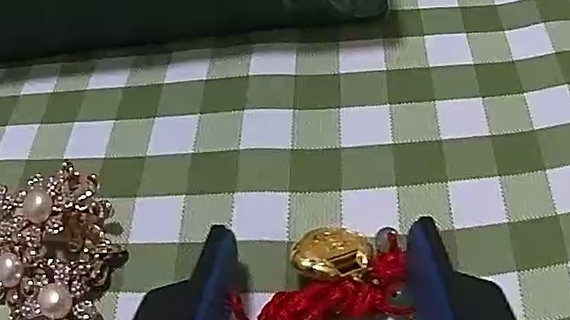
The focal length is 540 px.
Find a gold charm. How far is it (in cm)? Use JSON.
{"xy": [323, 255], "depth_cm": 12.3}
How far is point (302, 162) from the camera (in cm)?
15.2
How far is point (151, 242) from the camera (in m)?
0.138
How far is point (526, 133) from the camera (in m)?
0.153
